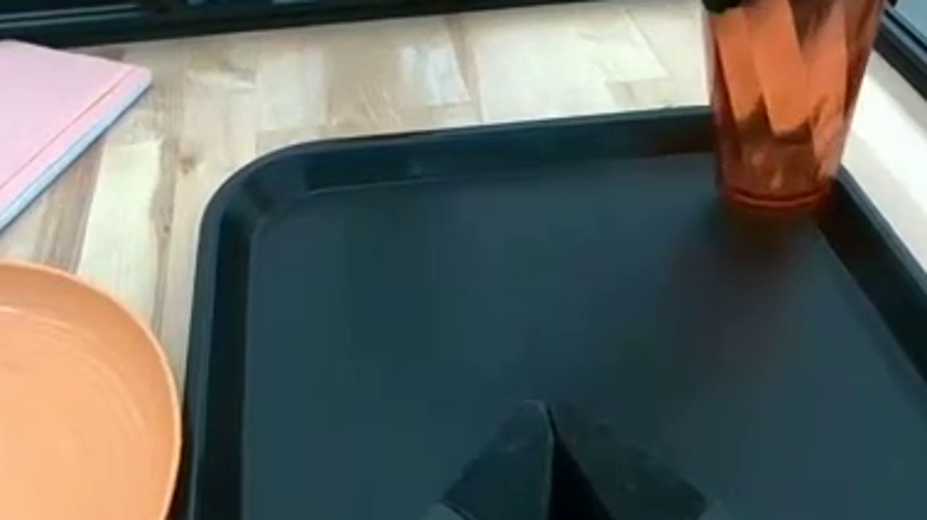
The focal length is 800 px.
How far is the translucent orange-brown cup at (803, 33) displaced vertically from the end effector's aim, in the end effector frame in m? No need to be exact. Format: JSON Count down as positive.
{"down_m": -0.04}
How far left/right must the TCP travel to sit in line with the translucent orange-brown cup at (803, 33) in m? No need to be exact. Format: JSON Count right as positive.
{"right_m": 0.14}
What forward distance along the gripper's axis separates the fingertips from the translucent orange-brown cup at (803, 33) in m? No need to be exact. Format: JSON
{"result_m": 0.27}
